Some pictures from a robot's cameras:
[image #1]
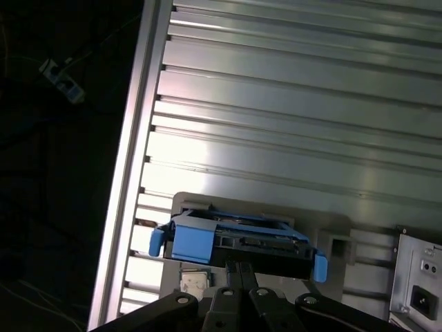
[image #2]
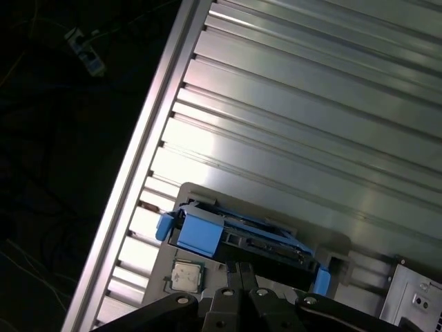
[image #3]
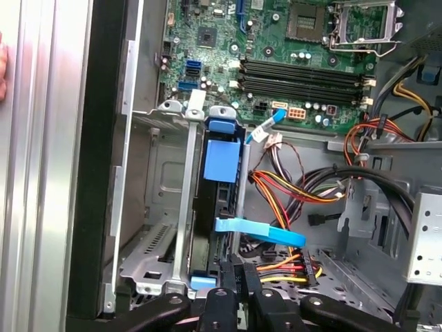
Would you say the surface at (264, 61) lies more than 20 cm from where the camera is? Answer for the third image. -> Yes
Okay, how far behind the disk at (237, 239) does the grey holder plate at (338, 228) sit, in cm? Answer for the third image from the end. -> 14.4
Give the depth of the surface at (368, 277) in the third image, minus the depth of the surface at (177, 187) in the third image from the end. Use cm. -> -6.4
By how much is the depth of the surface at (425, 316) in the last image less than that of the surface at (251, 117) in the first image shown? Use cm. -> 14.4
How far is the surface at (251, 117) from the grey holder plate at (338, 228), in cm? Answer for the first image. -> 17.2
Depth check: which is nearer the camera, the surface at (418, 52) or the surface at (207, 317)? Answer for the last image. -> surface at (207, 317)
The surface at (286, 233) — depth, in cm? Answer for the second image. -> 28.6
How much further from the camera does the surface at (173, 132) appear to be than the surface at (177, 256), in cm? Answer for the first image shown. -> 16.7
